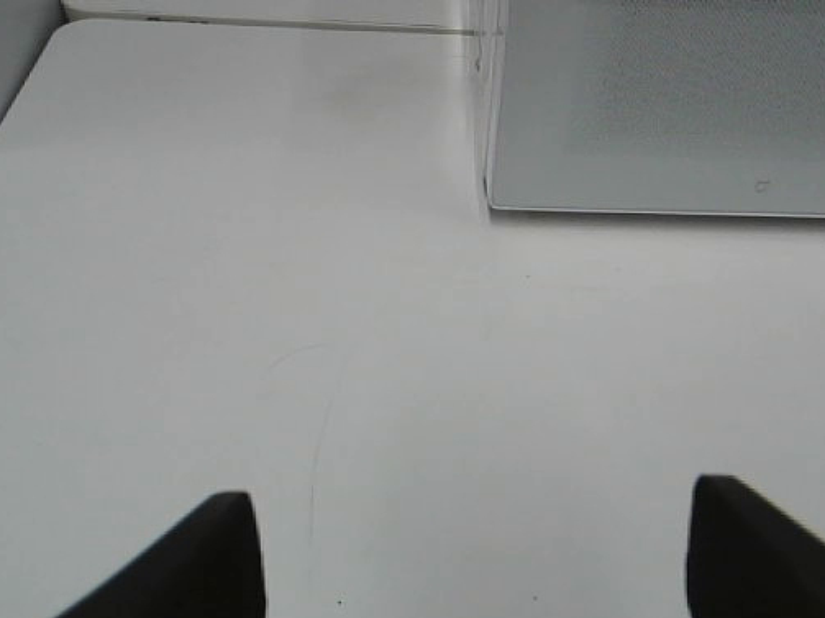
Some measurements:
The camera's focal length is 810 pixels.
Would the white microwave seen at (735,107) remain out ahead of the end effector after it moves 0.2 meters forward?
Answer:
Yes.
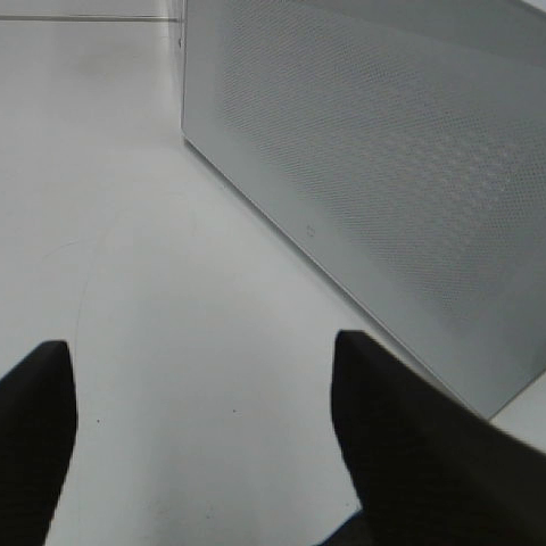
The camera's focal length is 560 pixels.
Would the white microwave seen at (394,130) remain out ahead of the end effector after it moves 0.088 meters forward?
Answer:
Yes.
